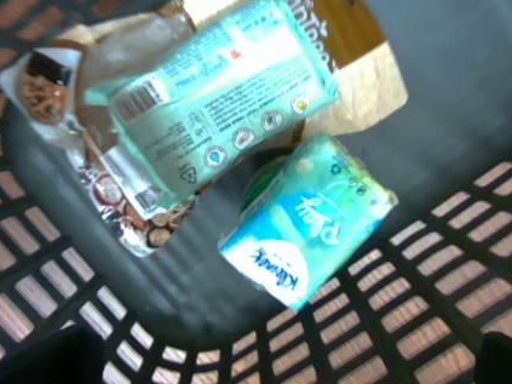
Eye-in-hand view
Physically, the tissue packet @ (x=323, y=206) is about 7 cm in length.
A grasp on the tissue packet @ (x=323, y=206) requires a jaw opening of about 5 cm.
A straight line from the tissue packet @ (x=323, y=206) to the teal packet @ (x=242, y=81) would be 9 cm long.
